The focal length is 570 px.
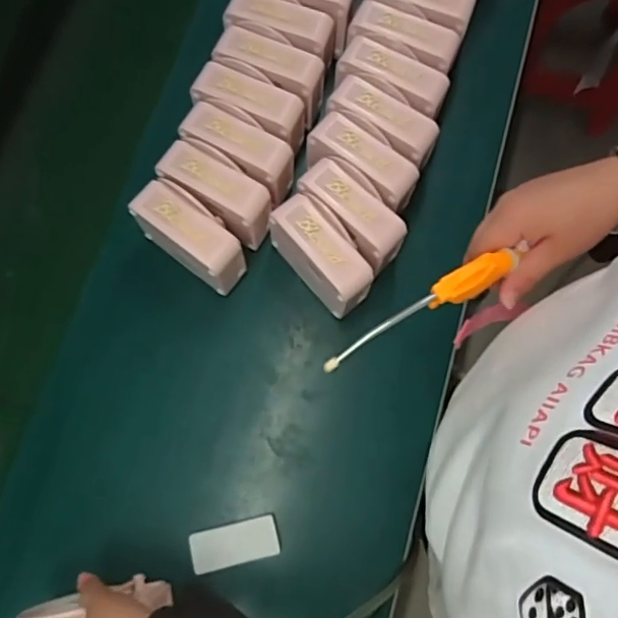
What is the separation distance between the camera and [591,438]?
228 mm

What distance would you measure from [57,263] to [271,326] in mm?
284

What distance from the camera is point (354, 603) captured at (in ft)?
2.163

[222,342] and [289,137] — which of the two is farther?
[222,342]

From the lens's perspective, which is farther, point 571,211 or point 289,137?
point 289,137

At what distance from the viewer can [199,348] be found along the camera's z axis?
0.732 m

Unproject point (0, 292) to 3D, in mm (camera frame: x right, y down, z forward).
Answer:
(-379, -21, 699)

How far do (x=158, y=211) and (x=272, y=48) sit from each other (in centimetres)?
23.3

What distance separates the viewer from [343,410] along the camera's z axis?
0.662m

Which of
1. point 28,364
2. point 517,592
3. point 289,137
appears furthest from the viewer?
point 28,364

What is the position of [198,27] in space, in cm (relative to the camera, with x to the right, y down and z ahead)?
(-14.1, -36.0, 73.0)

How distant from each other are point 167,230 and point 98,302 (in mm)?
193

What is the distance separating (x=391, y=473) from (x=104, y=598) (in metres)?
0.333

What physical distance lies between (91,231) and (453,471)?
0.544 m

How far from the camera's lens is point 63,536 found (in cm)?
63.7

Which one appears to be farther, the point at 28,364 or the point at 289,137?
the point at 28,364

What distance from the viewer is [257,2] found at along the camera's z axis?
2.178 ft

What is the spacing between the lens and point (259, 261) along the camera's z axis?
695 millimetres

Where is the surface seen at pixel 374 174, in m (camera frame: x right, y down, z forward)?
(0.070, -0.145, 0.611)

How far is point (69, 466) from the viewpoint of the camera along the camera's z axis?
67.2 centimetres

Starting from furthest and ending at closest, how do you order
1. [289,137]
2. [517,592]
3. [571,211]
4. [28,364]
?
[28,364], [289,137], [571,211], [517,592]

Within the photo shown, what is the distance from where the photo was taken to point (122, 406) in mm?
710

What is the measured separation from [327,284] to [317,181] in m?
0.110
